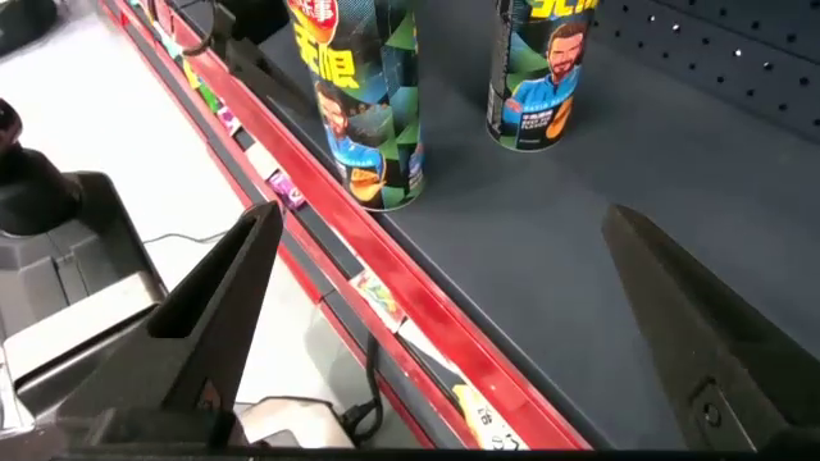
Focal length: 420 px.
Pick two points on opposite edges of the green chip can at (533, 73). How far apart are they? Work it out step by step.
Real span ≈ 5.8 cm
Edges: (492, 70), (579, 77)
Span in pixels = √((579 - 492)² + (77 - 70)²) = 87 px
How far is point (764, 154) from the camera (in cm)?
32.2
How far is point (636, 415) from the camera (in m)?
0.226
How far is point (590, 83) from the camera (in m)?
0.379
